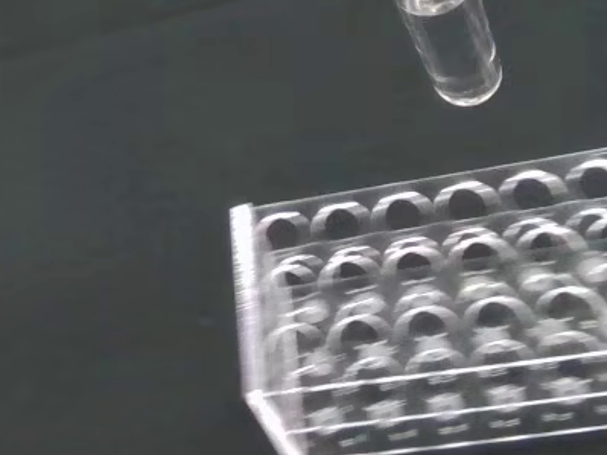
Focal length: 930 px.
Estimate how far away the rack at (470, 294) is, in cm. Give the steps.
True span ≈ 11.3 cm
Edges: (451, 175), (484, 444)
Span in the image = √((484 − 451)² + (444 − 175)²) = 271 px
Depth = focal length × true span / span in the image = 930 × 11.3 / 271 = 38.8 cm
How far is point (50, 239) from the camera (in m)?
0.486
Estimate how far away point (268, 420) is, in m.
0.345
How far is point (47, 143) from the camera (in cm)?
52.9
